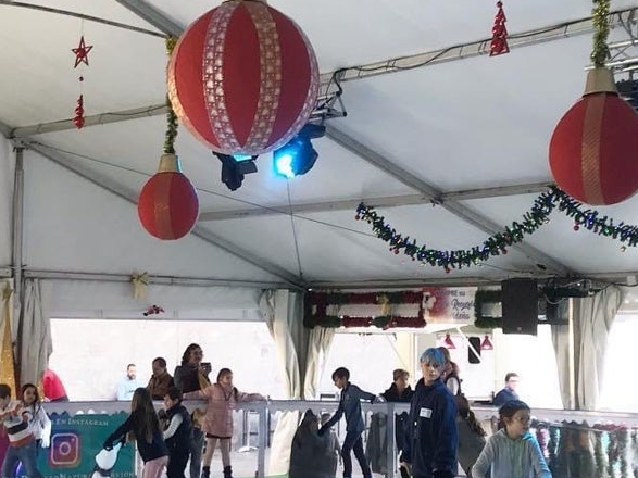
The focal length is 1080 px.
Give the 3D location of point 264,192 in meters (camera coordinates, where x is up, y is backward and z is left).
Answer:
(0.53, -12.55, 0.62)

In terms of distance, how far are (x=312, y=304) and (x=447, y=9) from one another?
7.90 m

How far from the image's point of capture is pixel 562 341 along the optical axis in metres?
12.6

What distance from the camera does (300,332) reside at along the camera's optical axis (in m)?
15.4

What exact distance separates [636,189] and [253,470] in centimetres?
806

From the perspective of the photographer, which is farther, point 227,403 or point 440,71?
point 227,403

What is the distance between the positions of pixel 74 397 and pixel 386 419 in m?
6.75

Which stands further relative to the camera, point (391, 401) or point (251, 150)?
point (391, 401)

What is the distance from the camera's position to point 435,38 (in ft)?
27.7

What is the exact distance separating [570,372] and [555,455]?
271cm

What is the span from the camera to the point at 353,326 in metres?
14.7

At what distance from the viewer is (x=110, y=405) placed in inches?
409

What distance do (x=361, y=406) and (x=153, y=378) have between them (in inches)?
82.0

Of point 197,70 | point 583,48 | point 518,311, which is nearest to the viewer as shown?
point 197,70

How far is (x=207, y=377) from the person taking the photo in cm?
1149

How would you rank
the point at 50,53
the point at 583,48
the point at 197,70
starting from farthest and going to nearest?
the point at 50,53, the point at 583,48, the point at 197,70

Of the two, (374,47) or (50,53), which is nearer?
(374,47)

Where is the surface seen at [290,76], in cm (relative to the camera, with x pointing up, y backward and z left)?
(45, -298, 8)

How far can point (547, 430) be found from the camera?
10.1 metres

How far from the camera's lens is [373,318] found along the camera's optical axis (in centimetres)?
1448

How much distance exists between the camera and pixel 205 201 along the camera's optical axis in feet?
43.7

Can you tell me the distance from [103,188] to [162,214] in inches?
327

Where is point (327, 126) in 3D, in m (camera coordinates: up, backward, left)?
(1.09, -10.48, -0.09)
